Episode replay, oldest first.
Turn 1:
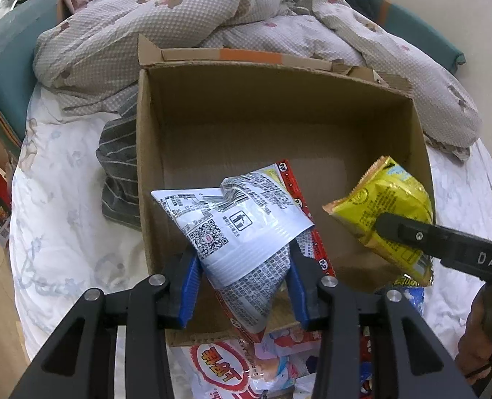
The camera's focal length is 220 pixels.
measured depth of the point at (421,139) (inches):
7.5
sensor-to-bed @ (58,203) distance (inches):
8.6
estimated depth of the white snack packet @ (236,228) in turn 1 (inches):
3.8
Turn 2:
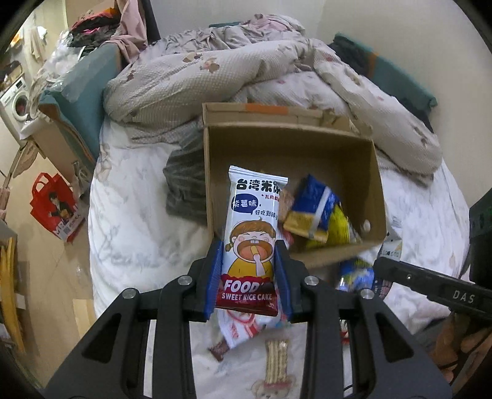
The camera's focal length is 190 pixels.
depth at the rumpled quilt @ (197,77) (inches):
13.6
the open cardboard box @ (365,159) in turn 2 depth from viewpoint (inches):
11.4
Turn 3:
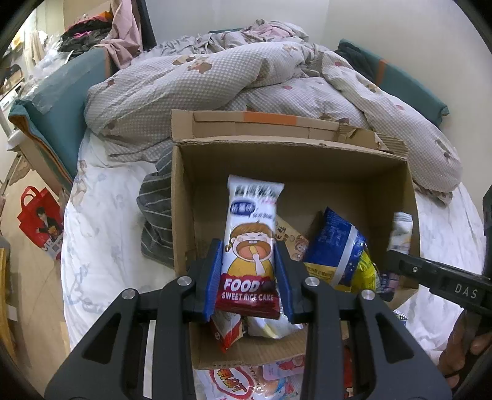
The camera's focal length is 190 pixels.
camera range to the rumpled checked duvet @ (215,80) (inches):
11.4
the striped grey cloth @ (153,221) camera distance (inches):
8.4
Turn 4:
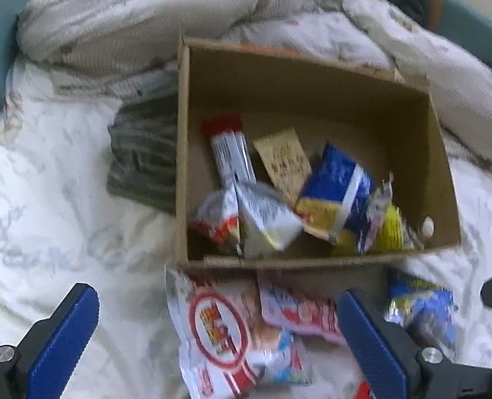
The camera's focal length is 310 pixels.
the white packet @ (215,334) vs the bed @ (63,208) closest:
white packet
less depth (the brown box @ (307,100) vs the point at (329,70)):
point at (329,70)
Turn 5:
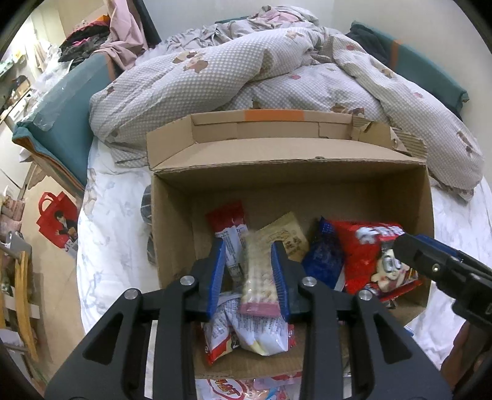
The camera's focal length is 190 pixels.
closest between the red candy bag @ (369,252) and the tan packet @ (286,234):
red candy bag
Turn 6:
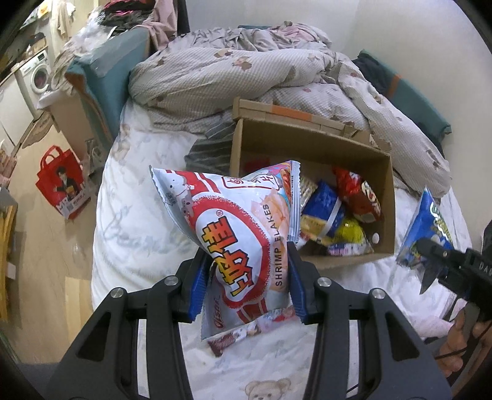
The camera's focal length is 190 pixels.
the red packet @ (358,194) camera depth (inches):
10.0
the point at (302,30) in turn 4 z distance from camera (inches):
20.8
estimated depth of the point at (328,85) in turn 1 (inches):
6.5
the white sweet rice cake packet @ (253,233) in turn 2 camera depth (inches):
4.5
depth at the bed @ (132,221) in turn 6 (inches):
11.3
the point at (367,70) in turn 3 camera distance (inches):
30.6
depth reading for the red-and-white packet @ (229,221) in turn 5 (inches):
8.2
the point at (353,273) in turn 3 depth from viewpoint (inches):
7.0
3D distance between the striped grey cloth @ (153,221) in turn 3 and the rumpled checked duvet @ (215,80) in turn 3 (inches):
10.1
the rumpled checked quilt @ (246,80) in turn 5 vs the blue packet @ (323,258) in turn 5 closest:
blue packet
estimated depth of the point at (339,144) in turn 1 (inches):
10.5
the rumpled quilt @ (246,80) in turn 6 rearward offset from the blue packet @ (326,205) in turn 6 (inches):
3.1
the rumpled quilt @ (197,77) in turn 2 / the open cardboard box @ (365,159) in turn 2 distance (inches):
15.1
